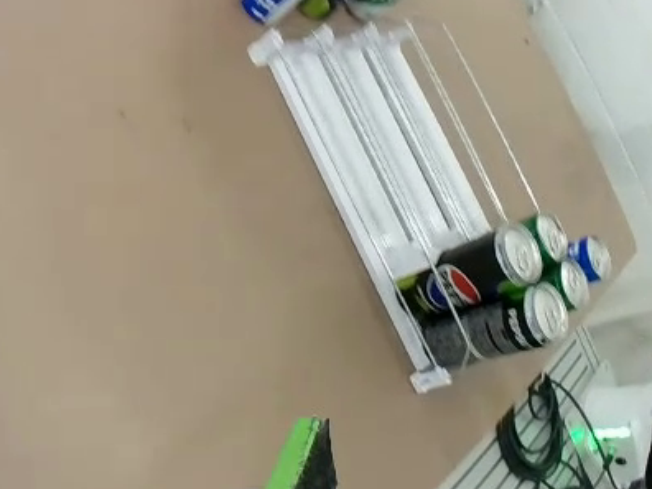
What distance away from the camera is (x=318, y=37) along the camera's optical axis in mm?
600

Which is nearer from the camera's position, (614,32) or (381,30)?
(381,30)

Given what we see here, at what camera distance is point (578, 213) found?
2.944ft

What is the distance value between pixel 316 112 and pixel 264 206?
0.412 ft

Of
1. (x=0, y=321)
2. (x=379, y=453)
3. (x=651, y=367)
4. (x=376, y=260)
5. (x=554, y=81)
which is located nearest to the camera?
(x=0, y=321)

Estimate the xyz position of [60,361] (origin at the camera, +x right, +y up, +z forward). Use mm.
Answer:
(-181, -78, 373)

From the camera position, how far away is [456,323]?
52.4 cm

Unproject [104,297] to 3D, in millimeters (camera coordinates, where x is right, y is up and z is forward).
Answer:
(-159, -37, 407)

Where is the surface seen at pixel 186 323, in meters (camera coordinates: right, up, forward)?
(-0.106, -0.059, 0.441)

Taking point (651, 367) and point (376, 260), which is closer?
point (376, 260)

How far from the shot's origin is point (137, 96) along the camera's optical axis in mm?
471

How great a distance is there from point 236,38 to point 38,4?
198 mm

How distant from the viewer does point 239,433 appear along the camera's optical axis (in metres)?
0.438

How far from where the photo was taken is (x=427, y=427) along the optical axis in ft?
1.830

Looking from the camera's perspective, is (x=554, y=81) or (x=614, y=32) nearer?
(x=554, y=81)

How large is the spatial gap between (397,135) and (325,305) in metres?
0.229

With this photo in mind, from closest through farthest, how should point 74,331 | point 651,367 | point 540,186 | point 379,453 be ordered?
point 74,331 → point 379,453 → point 540,186 → point 651,367

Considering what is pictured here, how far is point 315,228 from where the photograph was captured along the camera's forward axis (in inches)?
21.51

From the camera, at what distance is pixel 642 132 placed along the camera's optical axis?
1.764 metres

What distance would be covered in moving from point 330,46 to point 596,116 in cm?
156.1

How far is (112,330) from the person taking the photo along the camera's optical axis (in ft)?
1.321

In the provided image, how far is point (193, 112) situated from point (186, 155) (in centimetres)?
4.3

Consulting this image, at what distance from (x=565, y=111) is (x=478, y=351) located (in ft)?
2.139
